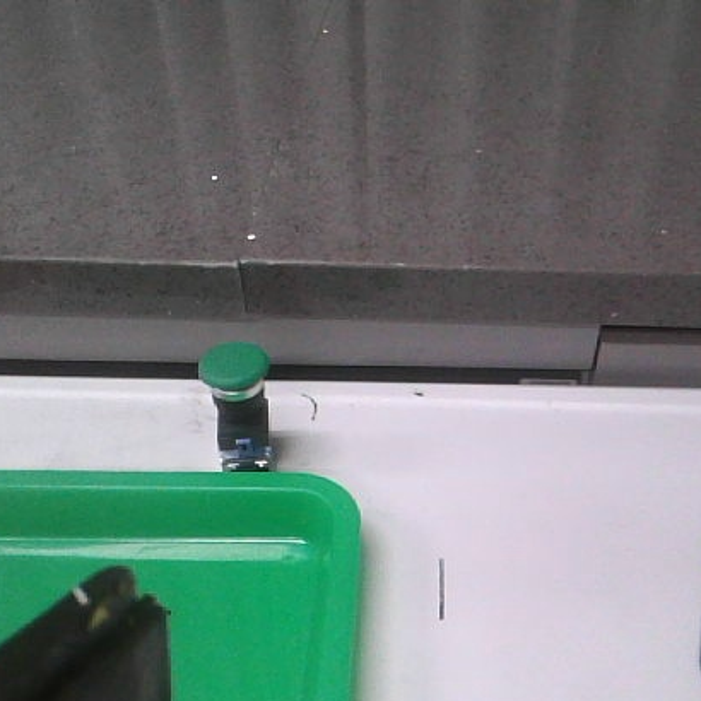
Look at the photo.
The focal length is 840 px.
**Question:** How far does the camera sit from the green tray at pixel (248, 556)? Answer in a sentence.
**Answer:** The camera is 45.0 cm from the green tray at pixel (248, 556).

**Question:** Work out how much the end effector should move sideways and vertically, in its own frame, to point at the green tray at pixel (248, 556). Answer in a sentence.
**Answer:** The sideways and vertical offset from the gripper's axis to the green tray at pixel (248, 556) is 9.2 cm left and 17.0 cm down.

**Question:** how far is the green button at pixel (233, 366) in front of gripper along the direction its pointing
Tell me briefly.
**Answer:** Still 33.3 cm.

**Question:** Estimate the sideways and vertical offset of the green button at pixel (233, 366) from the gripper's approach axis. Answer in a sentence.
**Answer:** The in-plane displacement from the gripper axis to the green button at pixel (233, 366) amounts to 10.2 cm left and 7.7 cm down.

